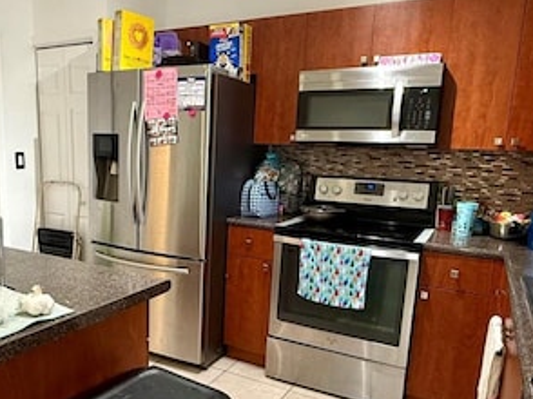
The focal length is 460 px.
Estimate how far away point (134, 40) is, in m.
2.803
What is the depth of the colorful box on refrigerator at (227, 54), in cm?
280.9
